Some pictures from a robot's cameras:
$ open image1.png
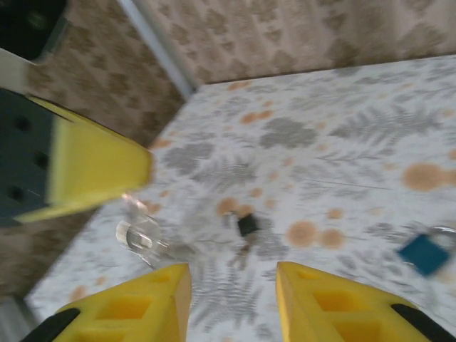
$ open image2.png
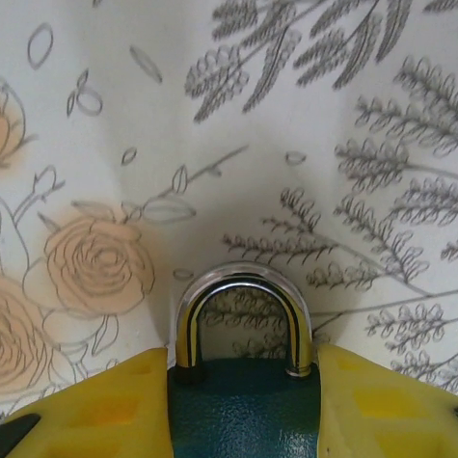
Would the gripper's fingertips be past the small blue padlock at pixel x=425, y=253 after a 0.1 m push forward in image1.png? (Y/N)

N.

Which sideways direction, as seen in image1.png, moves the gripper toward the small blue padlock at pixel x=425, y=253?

right

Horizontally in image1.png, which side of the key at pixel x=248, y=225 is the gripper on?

left

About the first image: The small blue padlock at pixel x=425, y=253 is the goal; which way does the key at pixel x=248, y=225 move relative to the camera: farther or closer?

closer

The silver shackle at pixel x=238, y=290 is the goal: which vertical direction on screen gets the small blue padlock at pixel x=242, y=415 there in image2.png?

up

